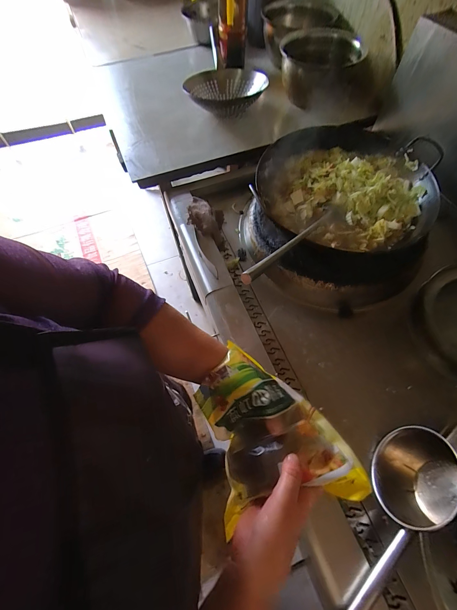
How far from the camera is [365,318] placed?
69.0 cm

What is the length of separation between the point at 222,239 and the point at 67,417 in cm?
67.2

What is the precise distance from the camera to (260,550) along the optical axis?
266 mm

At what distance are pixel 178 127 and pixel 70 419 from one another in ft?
3.914

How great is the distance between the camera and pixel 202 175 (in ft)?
2.918

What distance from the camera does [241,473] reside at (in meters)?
0.356

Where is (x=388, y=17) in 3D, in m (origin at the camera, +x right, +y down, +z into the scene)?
(0.528, -0.950, 0.887)

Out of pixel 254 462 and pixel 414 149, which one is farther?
pixel 414 149

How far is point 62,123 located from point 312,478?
244.2 centimetres

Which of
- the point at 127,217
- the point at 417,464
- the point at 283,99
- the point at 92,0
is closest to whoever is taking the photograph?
the point at 417,464

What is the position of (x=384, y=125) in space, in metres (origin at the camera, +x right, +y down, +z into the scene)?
(0.545, -0.627, 0.938)

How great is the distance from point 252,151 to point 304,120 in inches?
8.07

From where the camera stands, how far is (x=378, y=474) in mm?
540

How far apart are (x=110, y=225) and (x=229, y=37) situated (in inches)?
44.43

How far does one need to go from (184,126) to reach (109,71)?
1.767 ft

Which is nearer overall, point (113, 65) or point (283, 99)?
point (283, 99)

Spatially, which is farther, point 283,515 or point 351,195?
point 351,195

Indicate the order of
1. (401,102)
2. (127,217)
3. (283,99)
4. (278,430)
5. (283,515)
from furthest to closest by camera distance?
(127,217), (283,99), (401,102), (278,430), (283,515)

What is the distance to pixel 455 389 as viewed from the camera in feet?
1.990

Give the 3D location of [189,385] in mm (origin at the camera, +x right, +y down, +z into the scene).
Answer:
(-192, 397, 1327)

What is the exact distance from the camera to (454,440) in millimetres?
536

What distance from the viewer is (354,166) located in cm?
72.2

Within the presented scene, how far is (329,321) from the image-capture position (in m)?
0.685
